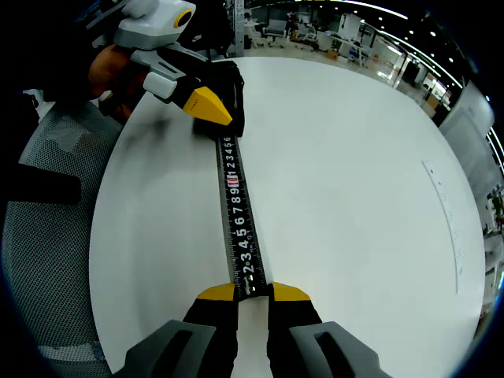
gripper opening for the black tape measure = 24 mm
